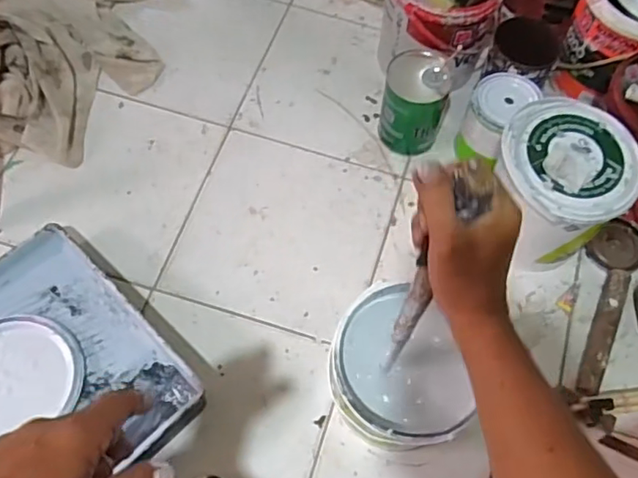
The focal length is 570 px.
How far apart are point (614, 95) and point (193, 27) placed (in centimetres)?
74.4

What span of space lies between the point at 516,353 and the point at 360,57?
0.792 metres

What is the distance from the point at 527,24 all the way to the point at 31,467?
86.9 centimetres

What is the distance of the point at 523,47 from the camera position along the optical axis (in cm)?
88.2

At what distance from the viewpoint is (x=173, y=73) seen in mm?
1048

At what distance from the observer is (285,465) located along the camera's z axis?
0.762 metres

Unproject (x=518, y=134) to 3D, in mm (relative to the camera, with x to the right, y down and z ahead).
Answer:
(263, -138, 739)

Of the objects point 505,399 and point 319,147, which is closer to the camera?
point 505,399

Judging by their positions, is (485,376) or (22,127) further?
(22,127)

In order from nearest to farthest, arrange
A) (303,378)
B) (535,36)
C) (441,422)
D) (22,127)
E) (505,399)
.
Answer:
(505,399) < (441,422) < (303,378) < (535,36) < (22,127)

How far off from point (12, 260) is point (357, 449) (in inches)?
22.30

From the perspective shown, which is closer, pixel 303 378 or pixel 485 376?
pixel 485 376

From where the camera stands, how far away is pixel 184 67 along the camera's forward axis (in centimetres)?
105.2

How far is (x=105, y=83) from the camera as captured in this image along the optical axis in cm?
105.1

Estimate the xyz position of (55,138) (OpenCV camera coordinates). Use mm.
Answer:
(-428, -163, 969)

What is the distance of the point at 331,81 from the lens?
1.038m

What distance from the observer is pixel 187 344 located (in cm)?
83.2

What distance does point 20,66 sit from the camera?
1028 mm

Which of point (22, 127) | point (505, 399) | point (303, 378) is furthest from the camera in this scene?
point (22, 127)

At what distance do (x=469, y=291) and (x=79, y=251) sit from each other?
2.192 feet

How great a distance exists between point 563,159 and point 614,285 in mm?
238

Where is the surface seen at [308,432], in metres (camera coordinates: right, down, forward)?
(-0.014, 0.265, 0.778)

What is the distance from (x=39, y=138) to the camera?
3.149 feet
